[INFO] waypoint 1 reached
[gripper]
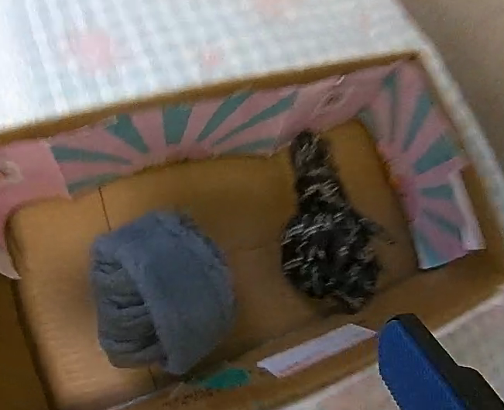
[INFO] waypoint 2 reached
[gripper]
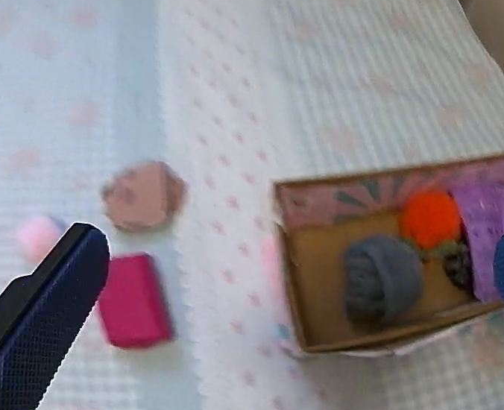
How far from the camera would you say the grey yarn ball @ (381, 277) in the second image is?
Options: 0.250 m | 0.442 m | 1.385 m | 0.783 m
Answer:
0.442 m
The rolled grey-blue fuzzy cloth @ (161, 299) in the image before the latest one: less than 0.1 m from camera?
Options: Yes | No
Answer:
No
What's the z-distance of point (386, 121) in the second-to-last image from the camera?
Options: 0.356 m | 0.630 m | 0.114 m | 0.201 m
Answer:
0.356 m
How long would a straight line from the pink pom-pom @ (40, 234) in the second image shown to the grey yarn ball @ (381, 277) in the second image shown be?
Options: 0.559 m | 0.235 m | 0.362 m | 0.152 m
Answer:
0.362 m
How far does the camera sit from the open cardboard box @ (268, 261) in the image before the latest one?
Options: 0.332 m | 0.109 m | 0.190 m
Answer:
0.332 m
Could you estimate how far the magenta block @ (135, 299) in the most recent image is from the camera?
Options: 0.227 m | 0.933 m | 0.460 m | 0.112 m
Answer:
0.460 m
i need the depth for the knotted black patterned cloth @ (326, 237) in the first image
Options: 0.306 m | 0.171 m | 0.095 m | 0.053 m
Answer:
0.306 m
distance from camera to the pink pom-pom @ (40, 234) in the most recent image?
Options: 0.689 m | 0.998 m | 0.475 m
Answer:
0.475 m
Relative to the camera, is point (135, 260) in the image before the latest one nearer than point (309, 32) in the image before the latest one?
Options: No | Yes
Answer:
Yes
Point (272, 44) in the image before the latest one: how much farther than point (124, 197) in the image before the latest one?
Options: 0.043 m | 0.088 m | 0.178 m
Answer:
0.088 m
